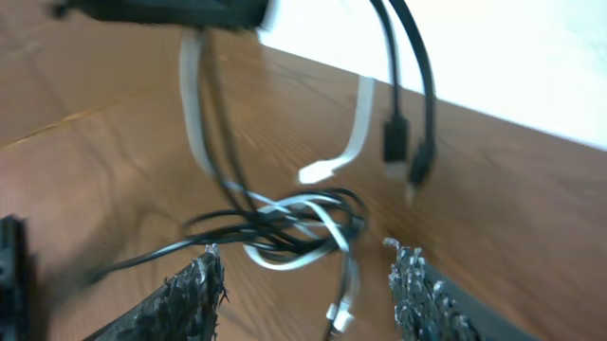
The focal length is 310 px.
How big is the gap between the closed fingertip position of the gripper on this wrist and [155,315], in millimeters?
44

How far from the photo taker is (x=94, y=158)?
64.1 centimetres

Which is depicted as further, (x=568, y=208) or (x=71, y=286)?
(x=71, y=286)

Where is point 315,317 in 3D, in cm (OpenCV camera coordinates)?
(1.5, 15.8, 32.4)

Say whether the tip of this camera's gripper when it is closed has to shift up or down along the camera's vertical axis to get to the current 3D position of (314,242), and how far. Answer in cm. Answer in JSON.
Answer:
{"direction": "down", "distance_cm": 5.9}

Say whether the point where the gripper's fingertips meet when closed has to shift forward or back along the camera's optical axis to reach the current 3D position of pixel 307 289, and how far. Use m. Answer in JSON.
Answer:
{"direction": "forward", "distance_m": 0.255}

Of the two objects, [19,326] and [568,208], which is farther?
[568,208]

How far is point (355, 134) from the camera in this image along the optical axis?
566mm

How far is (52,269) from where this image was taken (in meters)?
0.43

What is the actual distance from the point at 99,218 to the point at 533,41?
2.375ft

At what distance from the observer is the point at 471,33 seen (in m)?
0.51

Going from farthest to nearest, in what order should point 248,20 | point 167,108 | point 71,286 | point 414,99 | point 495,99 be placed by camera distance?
point 167,108, point 414,99, point 495,99, point 71,286, point 248,20

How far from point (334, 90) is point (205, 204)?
0.40 metres

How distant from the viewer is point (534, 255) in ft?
1.11

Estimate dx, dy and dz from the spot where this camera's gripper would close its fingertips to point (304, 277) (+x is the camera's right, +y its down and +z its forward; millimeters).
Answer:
(5, 93, 267)

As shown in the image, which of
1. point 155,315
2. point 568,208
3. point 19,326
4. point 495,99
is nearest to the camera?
point 155,315

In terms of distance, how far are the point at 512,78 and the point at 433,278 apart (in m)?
0.55

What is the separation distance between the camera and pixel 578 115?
1.475 ft

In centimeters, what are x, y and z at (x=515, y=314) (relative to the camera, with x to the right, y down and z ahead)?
(21.0, 14.2, 29.7)

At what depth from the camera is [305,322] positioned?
32.2cm

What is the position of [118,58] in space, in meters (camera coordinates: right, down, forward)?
(-0.489, -0.297, 0.816)

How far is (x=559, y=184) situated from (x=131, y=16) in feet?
1.68

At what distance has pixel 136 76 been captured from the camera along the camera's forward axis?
862mm

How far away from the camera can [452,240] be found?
37.0cm

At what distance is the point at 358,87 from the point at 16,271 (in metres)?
0.67

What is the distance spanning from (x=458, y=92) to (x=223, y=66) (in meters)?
0.66

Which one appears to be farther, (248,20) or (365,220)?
(365,220)
